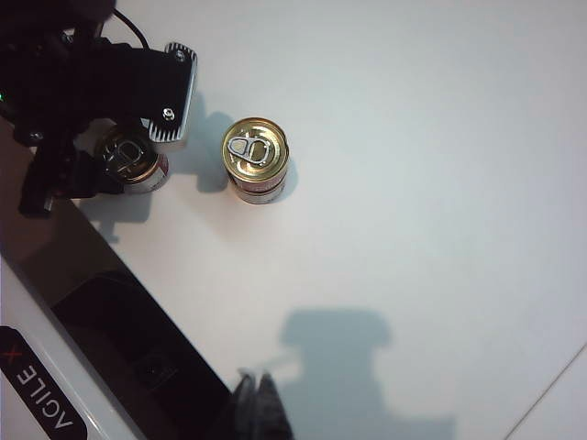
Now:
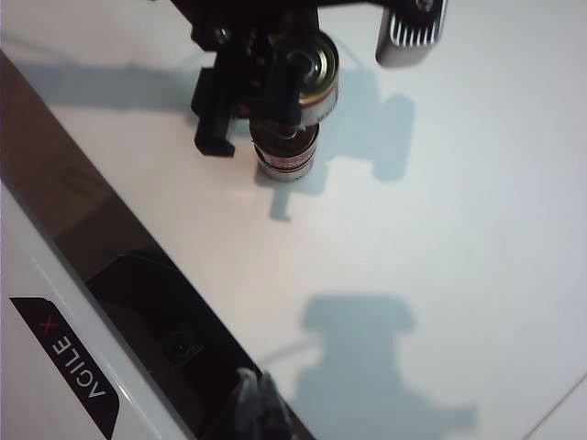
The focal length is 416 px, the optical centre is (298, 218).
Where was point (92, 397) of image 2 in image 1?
[58, 428]
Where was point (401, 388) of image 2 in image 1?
[379, 403]
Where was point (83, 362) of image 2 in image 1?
[50, 392]
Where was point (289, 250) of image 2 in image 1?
[263, 267]
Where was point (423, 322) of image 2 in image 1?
[399, 335]
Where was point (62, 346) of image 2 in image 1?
[27, 376]
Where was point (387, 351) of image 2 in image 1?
[364, 366]
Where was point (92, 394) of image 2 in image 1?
[58, 425]
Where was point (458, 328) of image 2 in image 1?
[433, 340]
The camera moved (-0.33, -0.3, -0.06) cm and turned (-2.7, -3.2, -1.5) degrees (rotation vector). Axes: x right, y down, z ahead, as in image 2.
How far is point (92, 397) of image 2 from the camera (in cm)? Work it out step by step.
In image 1: (58, 428)
Lens distortion: small
Without the rotation = (58, 428) rotated by (2.7, 3.2, 1.5) degrees = (88, 393)
Parallax in x = 88 − 92 = -4 px, too small to triangulate
Depth by eye ≈ 35.1 cm
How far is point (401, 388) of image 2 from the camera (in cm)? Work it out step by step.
In image 1: (379, 403)
Lens distortion: small
Without the rotation = (379, 403) rotated by (2.7, 3.2, 1.5) degrees = (397, 384)
Parallax in x = 397 − 401 = -4 px, too small to triangulate
Depth by eye ≈ 35.4 cm
